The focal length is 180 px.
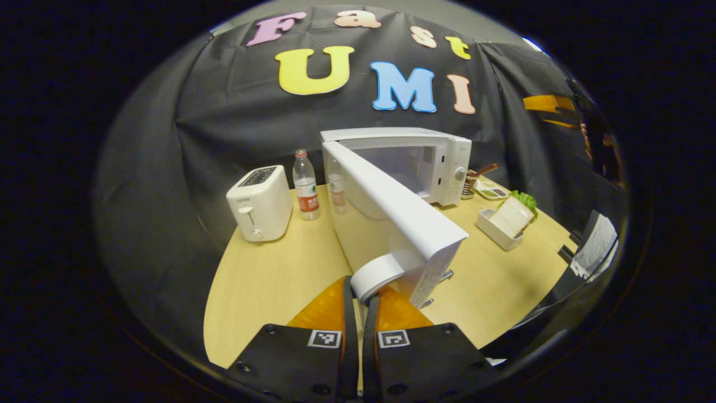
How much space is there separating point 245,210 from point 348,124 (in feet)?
1.937

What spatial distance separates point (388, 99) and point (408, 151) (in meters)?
0.366

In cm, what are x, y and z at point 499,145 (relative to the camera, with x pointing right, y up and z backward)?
(98.0, 47.3, -88.9)

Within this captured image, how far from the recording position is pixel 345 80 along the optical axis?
59.4 cm

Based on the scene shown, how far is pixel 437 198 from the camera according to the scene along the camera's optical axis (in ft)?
1.938

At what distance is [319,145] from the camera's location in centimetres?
71.7

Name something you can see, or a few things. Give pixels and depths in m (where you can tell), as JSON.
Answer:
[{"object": "toaster", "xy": [260, 202], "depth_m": 0.389}, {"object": "white door handle", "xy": [376, 274], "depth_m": 0.117}, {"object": "wooden table", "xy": [268, 279], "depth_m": 0.335}, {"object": "water bottle", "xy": [305, 190]}, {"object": "white tray", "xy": [492, 229], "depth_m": 0.415}, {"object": "sandwich", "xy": [512, 215], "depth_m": 0.382}]

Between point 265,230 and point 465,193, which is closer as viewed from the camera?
point 265,230

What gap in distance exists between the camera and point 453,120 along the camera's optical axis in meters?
0.820

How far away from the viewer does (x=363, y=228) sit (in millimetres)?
192

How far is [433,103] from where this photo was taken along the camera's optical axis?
0.758 metres

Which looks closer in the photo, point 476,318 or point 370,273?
point 370,273

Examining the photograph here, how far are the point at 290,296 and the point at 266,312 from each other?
2.60 inches

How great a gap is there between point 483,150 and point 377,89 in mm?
799

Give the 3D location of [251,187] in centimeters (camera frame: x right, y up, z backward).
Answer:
(-27.2, 5.2, -39.6)

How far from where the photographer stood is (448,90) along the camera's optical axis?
71.8cm

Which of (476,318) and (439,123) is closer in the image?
(476,318)

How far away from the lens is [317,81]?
1.854 feet
